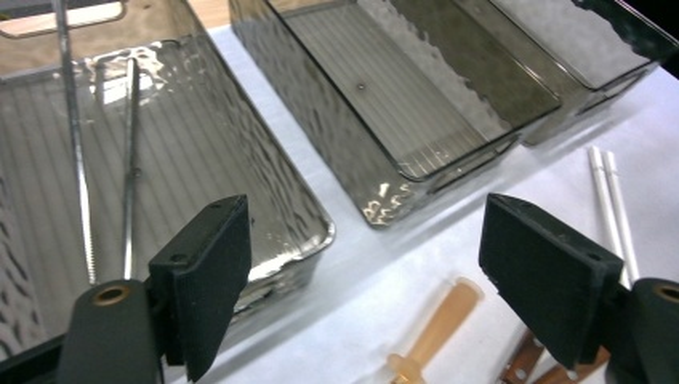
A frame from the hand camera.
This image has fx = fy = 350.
The depth of the spot at pixel 543,64 is 282 millimeters.
Between the spot at pixel 172,39 and the spot at pixel 93,162, the object deeper in the scene is the spot at pixel 172,39.
A string stretched from the spot at pixel 543,64 to the spot at pixel 380,304 would measure 233 millimeters.
Between the spot at pixel 631,61 and the spot at pixel 380,304, the greater distance from the camera belongs to the spot at pixel 631,61.
